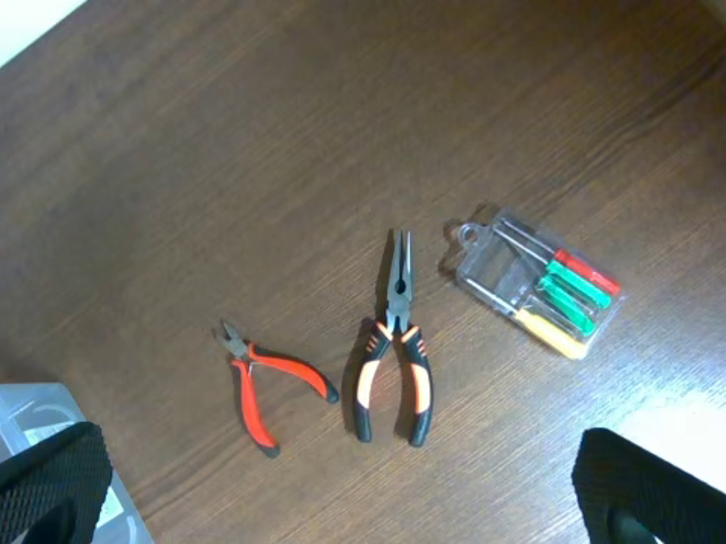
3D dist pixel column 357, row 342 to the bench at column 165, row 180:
21.9 cm
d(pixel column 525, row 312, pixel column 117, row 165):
36.9 cm
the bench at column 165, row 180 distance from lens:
42.3 cm
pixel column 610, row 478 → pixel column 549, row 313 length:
31.7 cm
